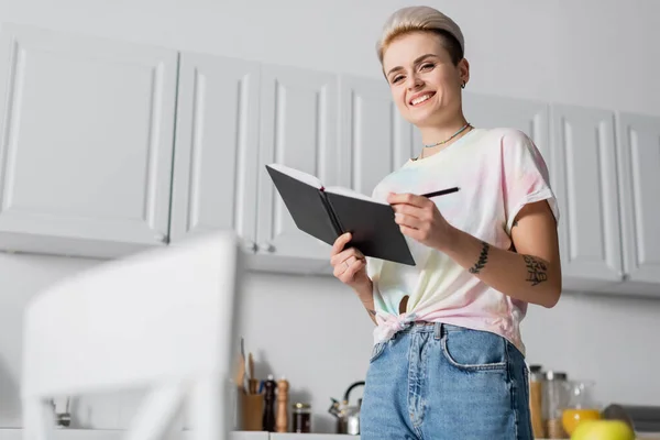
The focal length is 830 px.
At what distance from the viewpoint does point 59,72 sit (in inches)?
115

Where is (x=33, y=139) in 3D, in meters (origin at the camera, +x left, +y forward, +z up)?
(1.00, 2.83, 0.27)

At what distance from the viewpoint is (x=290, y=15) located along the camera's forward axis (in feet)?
12.3

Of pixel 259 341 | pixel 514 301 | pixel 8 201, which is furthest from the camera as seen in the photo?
pixel 259 341

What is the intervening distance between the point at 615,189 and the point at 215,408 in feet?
11.0

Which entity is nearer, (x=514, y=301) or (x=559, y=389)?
(x=514, y=301)

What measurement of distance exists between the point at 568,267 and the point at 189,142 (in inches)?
63.1

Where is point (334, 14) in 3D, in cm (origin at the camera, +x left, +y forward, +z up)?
(-2, 381, 94)

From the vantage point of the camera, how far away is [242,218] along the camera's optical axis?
3.01m

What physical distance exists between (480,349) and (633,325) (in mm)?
2955

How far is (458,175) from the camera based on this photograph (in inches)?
55.1

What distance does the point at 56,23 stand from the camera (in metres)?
3.38

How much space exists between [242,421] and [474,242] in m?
2.03

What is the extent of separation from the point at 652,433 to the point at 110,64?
2665mm

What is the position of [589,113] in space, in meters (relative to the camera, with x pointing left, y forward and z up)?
(-1.13, 3.63, 0.46)

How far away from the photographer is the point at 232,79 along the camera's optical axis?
10.2 ft

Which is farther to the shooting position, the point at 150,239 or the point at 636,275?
the point at 636,275

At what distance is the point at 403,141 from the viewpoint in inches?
130

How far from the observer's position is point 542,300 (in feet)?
4.41

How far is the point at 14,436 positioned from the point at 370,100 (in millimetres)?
1761

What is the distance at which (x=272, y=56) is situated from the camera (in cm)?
367

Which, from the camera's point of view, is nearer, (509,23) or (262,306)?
(262,306)

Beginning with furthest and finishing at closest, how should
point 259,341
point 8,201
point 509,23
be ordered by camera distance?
point 509,23, point 259,341, point 8,201
